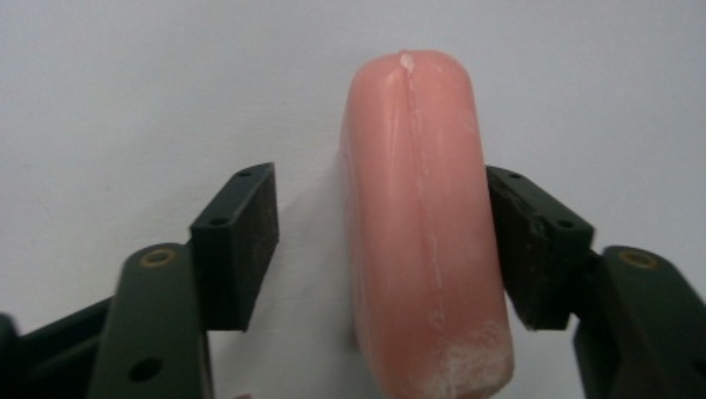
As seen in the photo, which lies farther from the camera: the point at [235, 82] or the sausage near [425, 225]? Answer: The point at [235, 82].
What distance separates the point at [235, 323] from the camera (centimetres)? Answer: 7.8 cm.
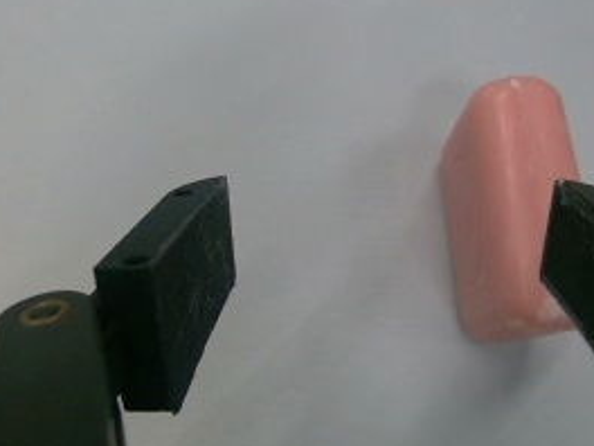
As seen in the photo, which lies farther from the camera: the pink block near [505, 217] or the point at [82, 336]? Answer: The pink block near [505, 217].
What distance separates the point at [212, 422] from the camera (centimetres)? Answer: 16.7 cm.
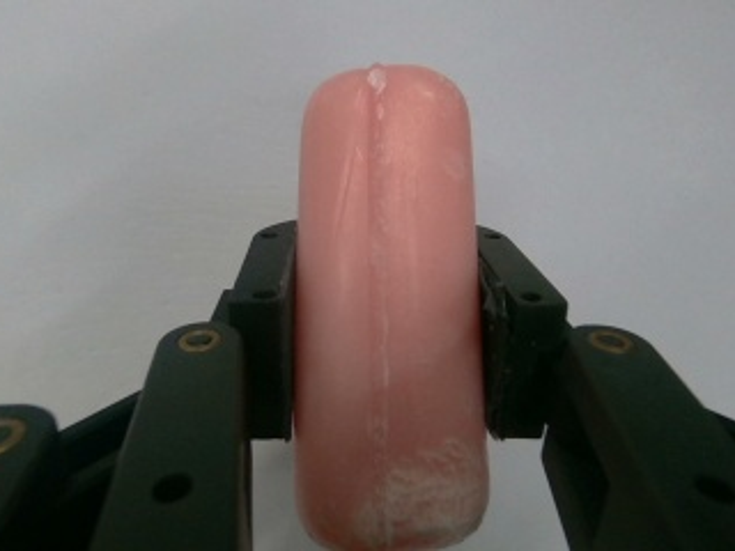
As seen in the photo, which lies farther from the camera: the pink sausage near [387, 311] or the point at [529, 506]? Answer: The point at [529, 506].
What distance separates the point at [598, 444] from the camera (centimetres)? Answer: 6.5 cm.
